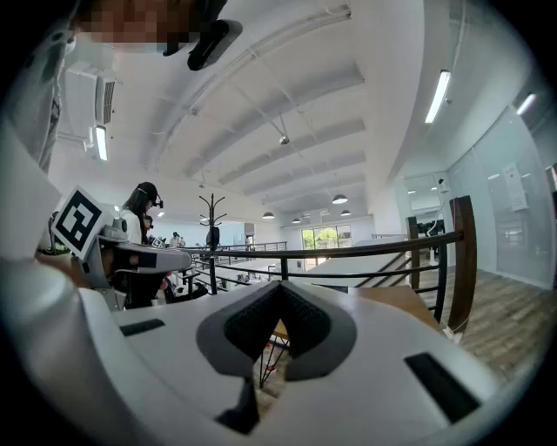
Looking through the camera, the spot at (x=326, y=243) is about 663.3 cm away.
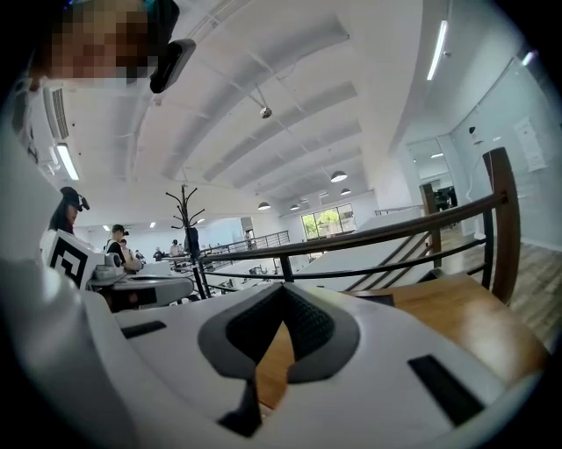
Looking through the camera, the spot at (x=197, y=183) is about 465.5 cm away.
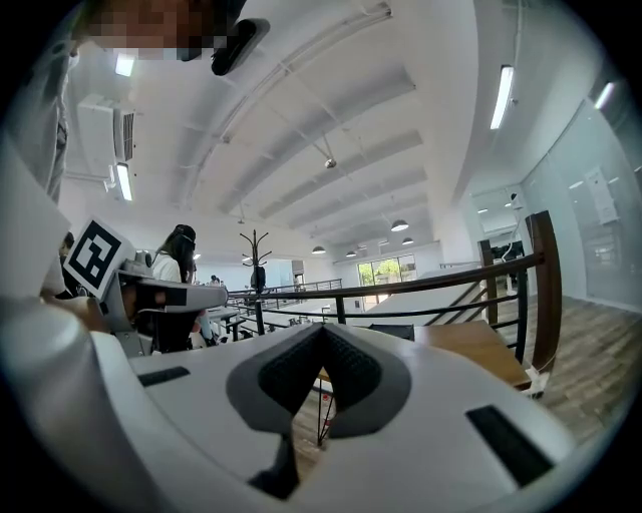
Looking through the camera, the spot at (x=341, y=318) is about 131.7 cm away.
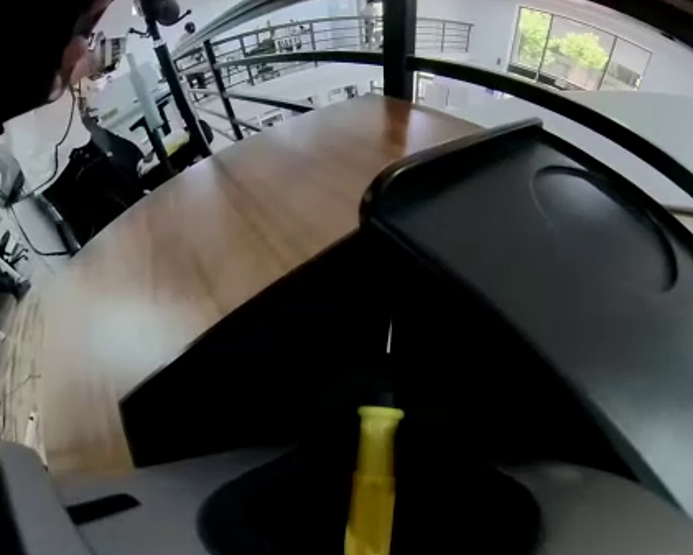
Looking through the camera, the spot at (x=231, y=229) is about 21.9 cm away.
